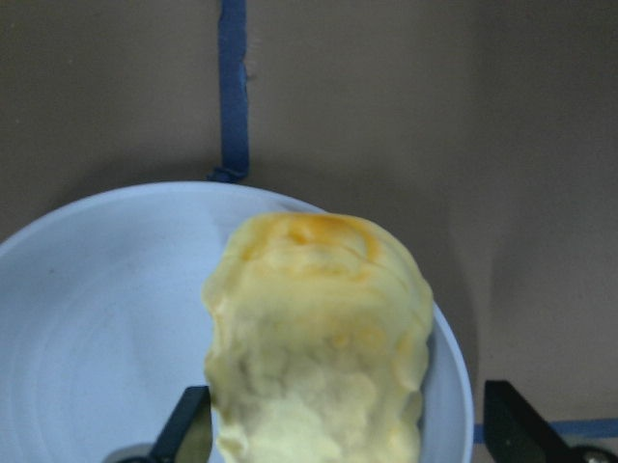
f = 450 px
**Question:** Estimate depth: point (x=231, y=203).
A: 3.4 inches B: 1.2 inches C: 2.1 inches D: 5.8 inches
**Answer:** D: 5.8 inches

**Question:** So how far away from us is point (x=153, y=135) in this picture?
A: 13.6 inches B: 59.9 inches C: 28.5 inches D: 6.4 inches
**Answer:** D: 6.4 inches

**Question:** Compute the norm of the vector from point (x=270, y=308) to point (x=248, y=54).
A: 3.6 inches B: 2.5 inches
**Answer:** A: 3.6 inches

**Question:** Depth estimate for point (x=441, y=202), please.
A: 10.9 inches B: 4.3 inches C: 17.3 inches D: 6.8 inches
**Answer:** D: 6.8 inches

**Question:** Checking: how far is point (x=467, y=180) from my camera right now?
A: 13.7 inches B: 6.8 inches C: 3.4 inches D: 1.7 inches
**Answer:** B: 6.8 inches

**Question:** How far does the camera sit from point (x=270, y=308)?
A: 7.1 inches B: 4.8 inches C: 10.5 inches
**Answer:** B: 4.8 inches

